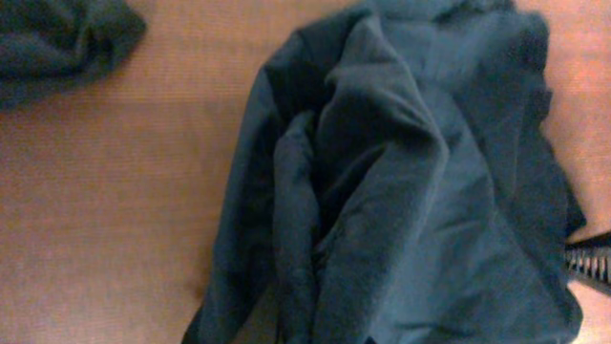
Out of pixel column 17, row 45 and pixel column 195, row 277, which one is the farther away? Pixel column 195, row 277.
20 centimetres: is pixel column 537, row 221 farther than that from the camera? Yes.
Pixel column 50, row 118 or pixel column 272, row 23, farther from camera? Pixel column 272, row 23.
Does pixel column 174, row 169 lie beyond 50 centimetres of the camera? No.
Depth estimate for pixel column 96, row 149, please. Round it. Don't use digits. Twenty-one centimetres.
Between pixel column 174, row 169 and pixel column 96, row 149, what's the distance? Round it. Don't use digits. Five centimetres.
